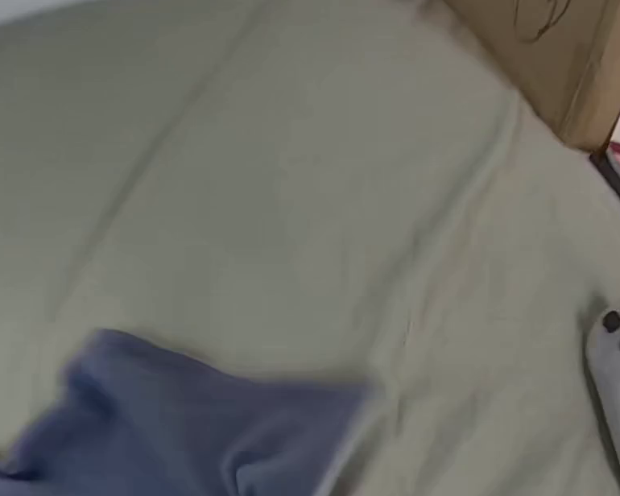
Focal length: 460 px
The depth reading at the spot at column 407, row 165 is 36.6 cm.
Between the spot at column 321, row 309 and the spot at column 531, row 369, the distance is 13.0 cm.
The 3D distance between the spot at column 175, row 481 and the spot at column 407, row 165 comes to 28.8 cm.
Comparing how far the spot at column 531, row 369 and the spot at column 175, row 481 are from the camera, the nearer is the spot at column 175, row 481.
